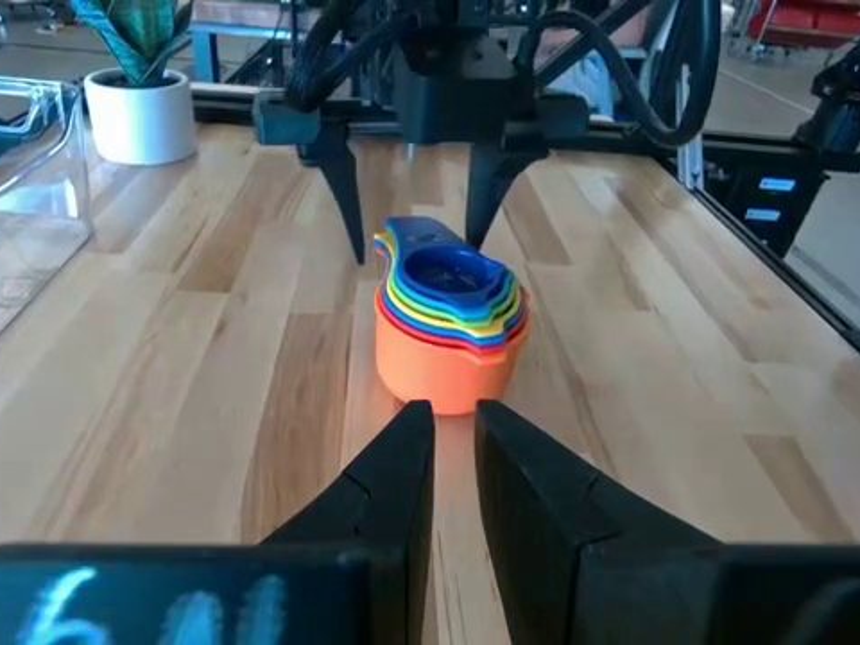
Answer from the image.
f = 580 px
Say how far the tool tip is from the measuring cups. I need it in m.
The measuring cups is located 0.177 meters from the end effector's fingertips.
